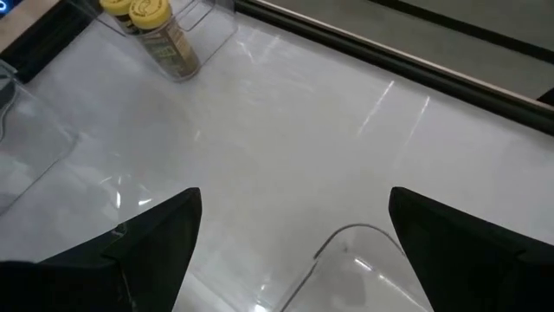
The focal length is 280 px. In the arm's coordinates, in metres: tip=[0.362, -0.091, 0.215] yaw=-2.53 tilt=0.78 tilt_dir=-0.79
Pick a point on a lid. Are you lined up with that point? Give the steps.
Lid: pixel (152, 20)
Going straight down, the gripper lands at: (318, 250)
Offset right in the picture ≈ -0.175 m
Offset up in the picture ≈ 0.250 m
Picture right, in the arm's axes = (cos(yaw), sin(yaw)) = (cos(-2.53), sin(-2.53)) = (-0.819, -0.574)
Picture up, in the arm's axes = (-sin(yaw), cos(yaw)) = (0.574, -0.819)
Move = offset right × picture right + offset up × picture up = -0.175 × (-0.819, -0.574) + 0.250 × (0.574, -0.819) = (0.287, -0.104) m
Goal = tip + move = (0.362, -0.091) + (0.287, -0.104) = (0.649, -0.195) m
Distance to move = √(0.287² + (-0.104)²) = 0.305 m
Lined up (within 0.02 m)? 0.305 ≥ 0.02, so no
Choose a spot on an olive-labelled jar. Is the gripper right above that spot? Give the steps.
Olive-labelled jar: pixel (162, 39)
Going straight down, the gripper lands at: (318, 250)
Offset right in the picture ≈ -0.179 m
Offset up in the picture ≈ 0.249 m
Picture right, in the arm's axes = (cos(yaw), sin(yaw)) = (cos(-2.53), sin(-2.53)) = (-0.819, -0.574)
Picture up, in the arm's axes = (-sin(yaw), cos(yaw)) = (0.574, -0.819)
Move = offset right × picture right + offset up × picture up = -0.179 × (-0.819, -0.574) + 0.249 × (0.574, -0.819) = (0.290, -0.101) m
Goal = tip + move = (0.362, -0.091) + (0.290, -0.101) = (0.652, -0.192) m
Distance to move = √(0.290² + (-0.101)²) = 0.307 m
Lined up (within 0.02 m)? 0.307 ≥ 0.02, so no
